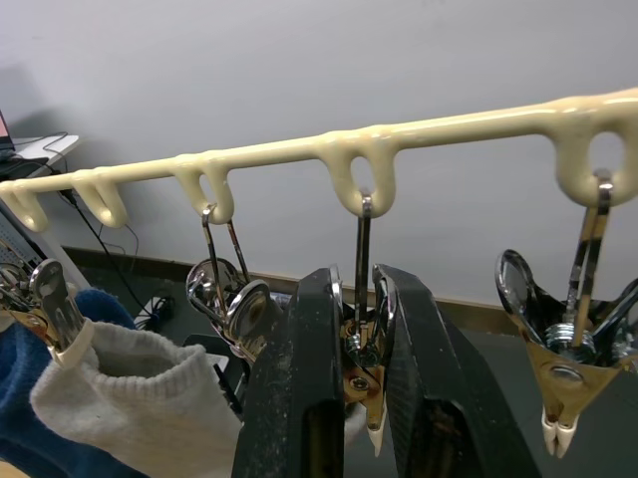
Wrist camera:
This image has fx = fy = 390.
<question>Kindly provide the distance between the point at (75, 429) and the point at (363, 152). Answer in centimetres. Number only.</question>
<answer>18.9</answer>
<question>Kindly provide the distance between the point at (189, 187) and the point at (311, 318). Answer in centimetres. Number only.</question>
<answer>6.1</answer>
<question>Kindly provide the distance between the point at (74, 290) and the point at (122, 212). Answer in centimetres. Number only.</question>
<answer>5.6</answer>
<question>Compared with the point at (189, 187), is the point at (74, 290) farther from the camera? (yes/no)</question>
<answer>yes</answer>
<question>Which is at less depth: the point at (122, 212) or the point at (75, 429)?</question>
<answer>point at (122, 212)</answer>
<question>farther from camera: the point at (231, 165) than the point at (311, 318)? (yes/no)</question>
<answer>yes</answer>
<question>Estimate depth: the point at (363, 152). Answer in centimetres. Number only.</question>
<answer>9.1</answer>
